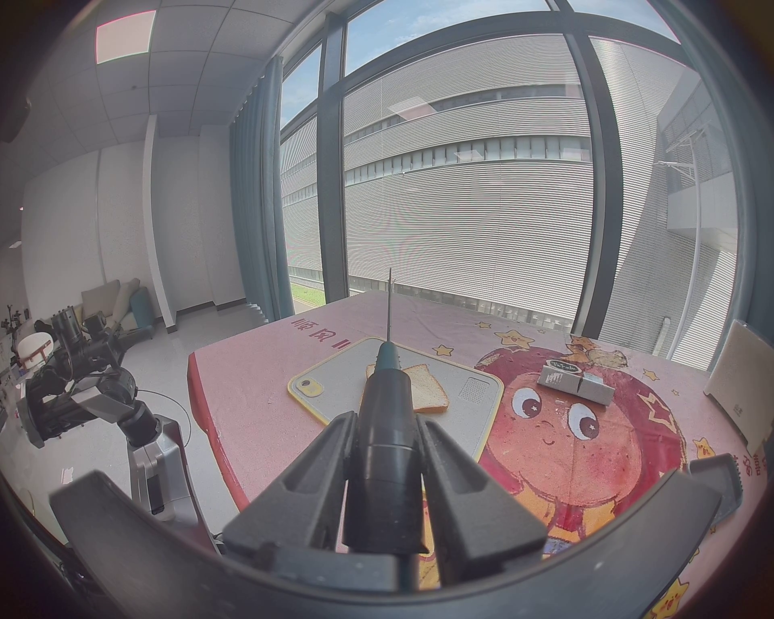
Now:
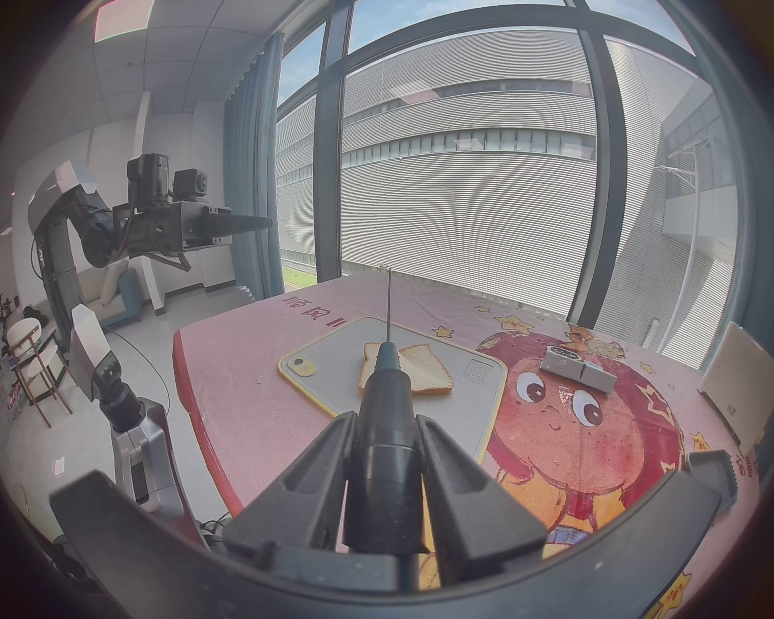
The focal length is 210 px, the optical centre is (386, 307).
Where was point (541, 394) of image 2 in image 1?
[536, 409]
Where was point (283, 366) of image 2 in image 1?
[292, 387]
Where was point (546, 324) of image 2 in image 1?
[547, 337]
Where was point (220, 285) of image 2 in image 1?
[231, 304]
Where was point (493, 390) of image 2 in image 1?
[488, 407]
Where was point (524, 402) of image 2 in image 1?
[519, 418]
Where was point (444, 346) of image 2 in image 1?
[443, 365]
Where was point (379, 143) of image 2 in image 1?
[381, 159]
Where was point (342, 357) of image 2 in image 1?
[346, 378]
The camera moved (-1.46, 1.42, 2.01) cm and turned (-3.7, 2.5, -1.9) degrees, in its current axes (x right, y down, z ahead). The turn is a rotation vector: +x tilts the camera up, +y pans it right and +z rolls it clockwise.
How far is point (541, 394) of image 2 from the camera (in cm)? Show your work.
Same point in image 1: (536, 409)
Lens distortion: too large to triangulate
Depth ~ 21.6 cm
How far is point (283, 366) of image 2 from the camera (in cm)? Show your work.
Same point in image 1: (292, 387)
Lens distortion: too large to triangulate
Depth ~ 25.5 cm
